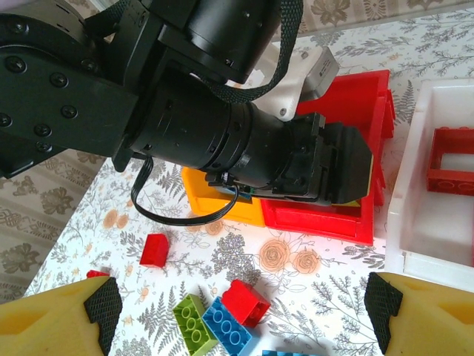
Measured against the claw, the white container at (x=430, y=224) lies right.
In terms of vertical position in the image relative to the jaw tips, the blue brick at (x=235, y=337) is further down.
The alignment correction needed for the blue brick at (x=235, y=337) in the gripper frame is 4 mm to the left and 217 mm down.
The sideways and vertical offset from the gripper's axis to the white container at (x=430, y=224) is 191 mm to the right and 91 mm down.
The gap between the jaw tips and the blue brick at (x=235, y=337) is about 258 mm.
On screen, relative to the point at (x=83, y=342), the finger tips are higher.
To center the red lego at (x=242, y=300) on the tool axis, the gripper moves 4 mm to the right and 182 mm down.
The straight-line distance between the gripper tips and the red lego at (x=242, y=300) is 241 mm.
